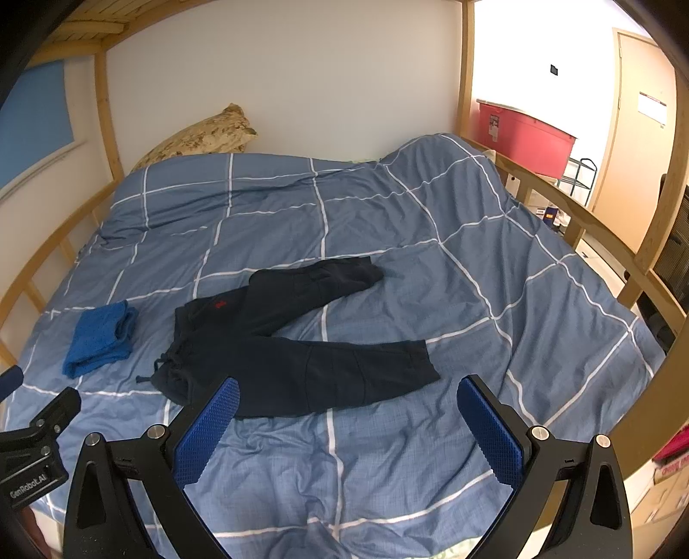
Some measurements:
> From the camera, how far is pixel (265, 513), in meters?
Approximately 0.242 m
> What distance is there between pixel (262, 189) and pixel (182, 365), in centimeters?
Approximately 70.3 cm
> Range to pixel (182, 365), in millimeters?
Approximately 401 mm
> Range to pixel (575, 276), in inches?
Approximately 19.2 in
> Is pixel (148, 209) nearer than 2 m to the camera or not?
Yes
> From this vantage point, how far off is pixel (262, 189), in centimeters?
Approximately 88.1 cm
